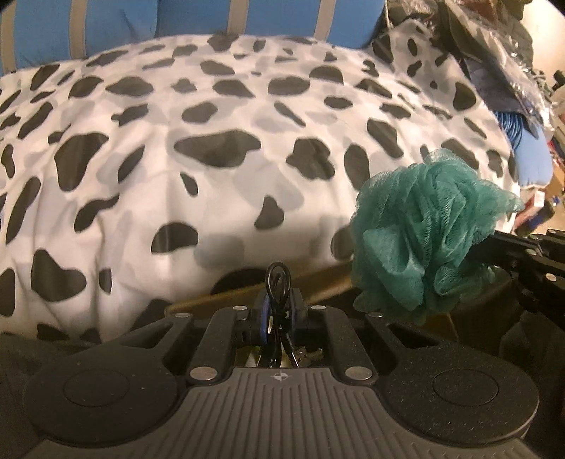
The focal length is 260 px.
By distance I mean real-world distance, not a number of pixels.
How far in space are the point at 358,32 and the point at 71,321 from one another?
0.85m

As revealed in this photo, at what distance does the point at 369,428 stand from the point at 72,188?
332 mm

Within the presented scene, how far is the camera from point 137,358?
6.0cm

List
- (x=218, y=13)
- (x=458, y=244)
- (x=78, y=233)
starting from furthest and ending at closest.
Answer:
(x=218, y=13)
(x=78, y=233)
(x=458, y=244)

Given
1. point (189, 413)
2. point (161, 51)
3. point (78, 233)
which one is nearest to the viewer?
point (189, 413)

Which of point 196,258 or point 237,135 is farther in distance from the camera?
point 237,135

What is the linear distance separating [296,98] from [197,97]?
159 mm

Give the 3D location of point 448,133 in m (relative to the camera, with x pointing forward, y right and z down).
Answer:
(0.421, 0.337, -0.205)

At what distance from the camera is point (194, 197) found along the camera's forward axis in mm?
252

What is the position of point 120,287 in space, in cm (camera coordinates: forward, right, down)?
(21.9, -15.7, 5.0)

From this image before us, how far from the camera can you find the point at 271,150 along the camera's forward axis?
31.3cm

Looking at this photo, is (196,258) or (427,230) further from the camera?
(196,258)

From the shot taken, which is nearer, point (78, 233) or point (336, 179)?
point (78, 233)

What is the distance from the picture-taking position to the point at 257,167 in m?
0.29

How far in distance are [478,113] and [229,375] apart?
68.4cm

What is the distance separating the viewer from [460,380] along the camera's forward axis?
1.91 inches

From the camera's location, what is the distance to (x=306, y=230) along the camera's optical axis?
0.28 metres

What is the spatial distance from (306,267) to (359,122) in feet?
0.83

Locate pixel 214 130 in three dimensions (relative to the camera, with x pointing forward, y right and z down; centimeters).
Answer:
(31.8, -8.7, -13.9)

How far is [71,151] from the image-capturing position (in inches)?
9.44

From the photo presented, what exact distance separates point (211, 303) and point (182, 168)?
0.15 metres

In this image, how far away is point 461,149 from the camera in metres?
0.41

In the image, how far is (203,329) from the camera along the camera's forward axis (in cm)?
9.1
